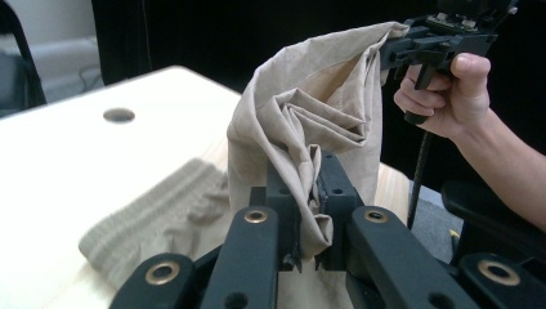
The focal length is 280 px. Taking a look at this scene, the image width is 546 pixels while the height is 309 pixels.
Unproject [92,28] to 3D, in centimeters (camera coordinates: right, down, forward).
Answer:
(-105.3, -73.4, 162.0)

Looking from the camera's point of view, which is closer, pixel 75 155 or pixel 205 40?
pixel 75 155

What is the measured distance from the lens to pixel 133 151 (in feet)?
1.393

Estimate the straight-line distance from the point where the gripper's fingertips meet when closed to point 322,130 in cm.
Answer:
2.3

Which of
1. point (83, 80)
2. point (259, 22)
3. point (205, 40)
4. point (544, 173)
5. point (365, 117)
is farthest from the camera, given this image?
point (83, 80)

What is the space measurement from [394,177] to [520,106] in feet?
2.432

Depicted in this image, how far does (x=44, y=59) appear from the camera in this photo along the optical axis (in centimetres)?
148.7

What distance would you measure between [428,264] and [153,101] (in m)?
0.570

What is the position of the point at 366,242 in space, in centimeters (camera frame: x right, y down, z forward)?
(2.1, 2.0, 6.2)

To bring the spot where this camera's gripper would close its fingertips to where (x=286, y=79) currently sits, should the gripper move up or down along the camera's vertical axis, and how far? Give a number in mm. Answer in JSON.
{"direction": "up", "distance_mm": 43}

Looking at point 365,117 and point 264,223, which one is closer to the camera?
point 264,223

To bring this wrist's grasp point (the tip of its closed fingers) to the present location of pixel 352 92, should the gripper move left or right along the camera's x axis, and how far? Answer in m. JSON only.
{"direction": "right", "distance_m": 0.033}

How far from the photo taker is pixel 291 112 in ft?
0.379

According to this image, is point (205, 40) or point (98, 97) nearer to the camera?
point (98, 97)

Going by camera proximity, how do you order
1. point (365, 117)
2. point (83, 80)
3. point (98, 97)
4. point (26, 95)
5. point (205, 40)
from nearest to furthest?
point (365, 117), point (98, 97), point (26, 95), point (205, 40), point (83, 80)

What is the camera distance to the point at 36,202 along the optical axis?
12.58 inches

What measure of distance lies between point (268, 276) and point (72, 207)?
0.363 metres

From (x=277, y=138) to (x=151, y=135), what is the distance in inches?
16.11

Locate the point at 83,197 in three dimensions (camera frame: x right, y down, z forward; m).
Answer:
(-0.233, 0.054, 0.342)

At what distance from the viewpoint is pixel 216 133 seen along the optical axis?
1.708 ft

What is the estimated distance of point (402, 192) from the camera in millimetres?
534

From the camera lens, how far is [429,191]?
1639 millimetres

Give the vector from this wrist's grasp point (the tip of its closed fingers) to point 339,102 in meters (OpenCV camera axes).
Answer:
(0.026, -0.035, 0.039)

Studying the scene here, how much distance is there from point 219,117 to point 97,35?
1.122 metres

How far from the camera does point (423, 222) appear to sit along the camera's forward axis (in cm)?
153.8

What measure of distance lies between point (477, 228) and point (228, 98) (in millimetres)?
534

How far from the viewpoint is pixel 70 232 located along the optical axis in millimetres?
305
